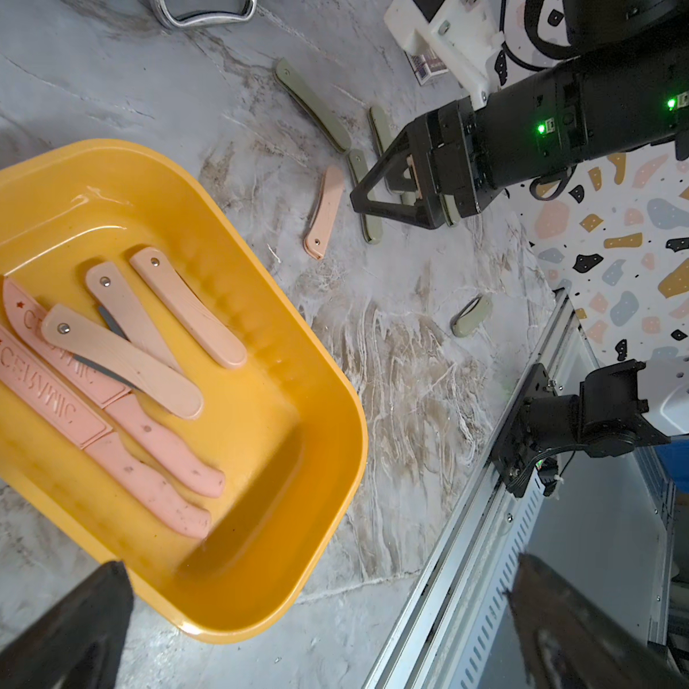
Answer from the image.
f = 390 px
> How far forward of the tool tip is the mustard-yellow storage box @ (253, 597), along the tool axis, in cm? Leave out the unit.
7.5
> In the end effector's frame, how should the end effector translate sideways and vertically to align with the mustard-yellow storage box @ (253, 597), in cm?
left 3.8, down 12.2
